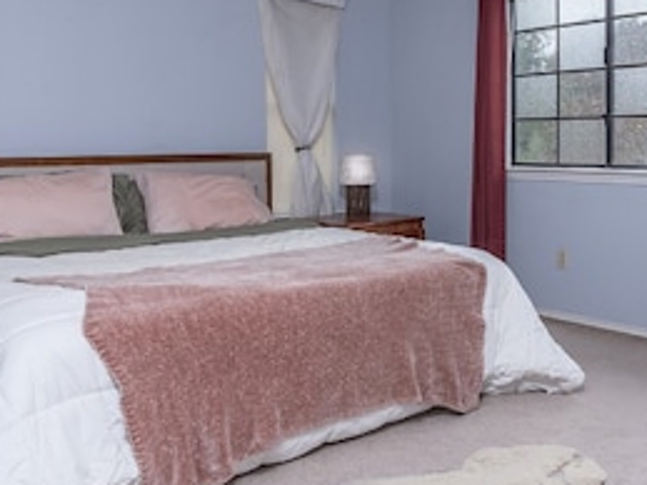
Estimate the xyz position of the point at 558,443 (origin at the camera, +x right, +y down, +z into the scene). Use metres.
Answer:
(0.81, 0.68, 2.77)

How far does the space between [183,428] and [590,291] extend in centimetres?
281

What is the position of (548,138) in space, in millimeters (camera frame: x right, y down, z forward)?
(1361, -626, 4776)

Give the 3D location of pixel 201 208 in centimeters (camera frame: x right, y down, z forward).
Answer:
(-60, -18, 427)

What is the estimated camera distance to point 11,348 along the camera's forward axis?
224 cm

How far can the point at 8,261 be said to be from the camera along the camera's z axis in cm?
338

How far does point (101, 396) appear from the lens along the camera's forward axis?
2292 millimetres

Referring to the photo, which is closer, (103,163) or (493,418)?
(493,418)

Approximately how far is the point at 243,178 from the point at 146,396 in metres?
2.56

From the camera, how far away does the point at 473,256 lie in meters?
3.23

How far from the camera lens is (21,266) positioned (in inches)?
128

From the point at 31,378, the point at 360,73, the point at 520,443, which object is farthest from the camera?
the point at 360,73

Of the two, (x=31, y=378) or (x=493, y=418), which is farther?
(x=493, y=418)

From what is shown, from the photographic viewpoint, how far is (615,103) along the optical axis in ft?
14.3

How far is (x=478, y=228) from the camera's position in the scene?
16.2 feet

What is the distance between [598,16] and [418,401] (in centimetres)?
262

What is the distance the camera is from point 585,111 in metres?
4.52

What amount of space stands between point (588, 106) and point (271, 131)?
1.94 m

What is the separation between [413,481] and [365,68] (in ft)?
11.7

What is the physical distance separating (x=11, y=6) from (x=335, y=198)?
2.22 m

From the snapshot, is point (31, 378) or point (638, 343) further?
point (638, 343)

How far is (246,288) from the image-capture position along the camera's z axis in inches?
106

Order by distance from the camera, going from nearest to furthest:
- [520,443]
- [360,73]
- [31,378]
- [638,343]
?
1. [31,378]
2. [520,443]
3. [638,343]
4. [360,73]
